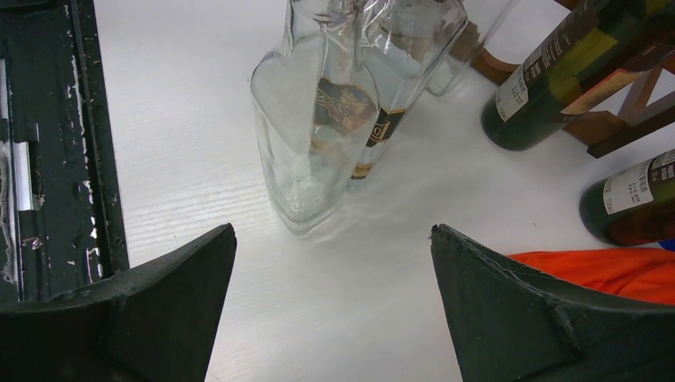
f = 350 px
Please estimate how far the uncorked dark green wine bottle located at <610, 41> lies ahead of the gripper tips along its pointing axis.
0.157 meters
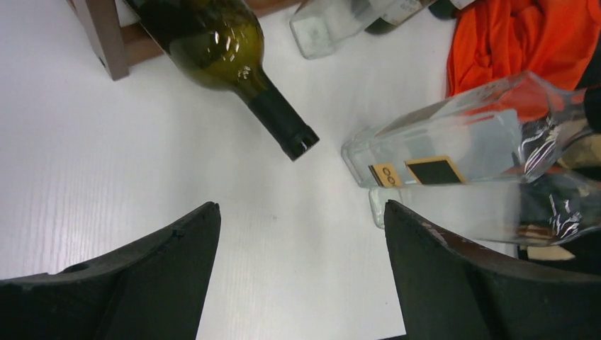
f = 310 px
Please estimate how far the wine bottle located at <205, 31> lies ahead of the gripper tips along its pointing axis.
0.135 meters
